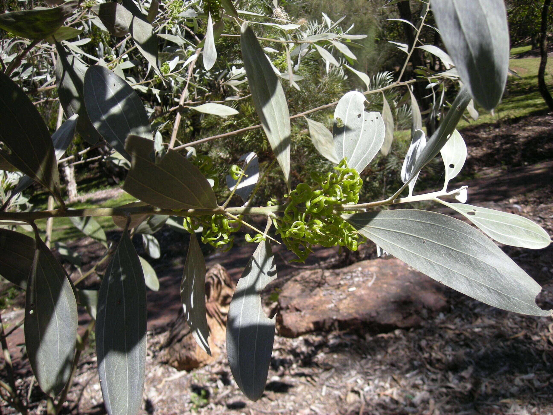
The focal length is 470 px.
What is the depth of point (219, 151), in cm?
129.5
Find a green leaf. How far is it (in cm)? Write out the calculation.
Pixel: (267, 97)
Edge pixels: (244, 23), (288, 187)
Size in pixels = √((288 - 244)² + (187 - 23)²) = 170 px
Real size ≈ 12.6 cm
Distance from the camera = focal length · real size / size in pixels = 470 · 12.6 / 170 = 34.8 cm
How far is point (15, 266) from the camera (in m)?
0.435
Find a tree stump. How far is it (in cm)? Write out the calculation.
Pixel: (216, 322)
Edge pixels: (177, 369), (228, 275)
Size in pixels = √((228 - 177)² + (369 - 275)²) = 107 px
Real size ≈ 31.0 cm
Distance from the camera = focal length · real size / size in pixels = 470 · 31.0 / 107 = 136.2 cm
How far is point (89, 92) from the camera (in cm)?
37.6
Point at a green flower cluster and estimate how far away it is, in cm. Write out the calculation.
Pixel: (320, 213)
Edge pixels: (290, 249), (355, 170)
Size in pixels = √((355 - 290)² + (249 - 170)²) = 102 px
Real size ≈ 8.2 cm
Distance from the camera = focal length · real size / size in pixels = 470 · 8.2 / 102 = 37.8 cm
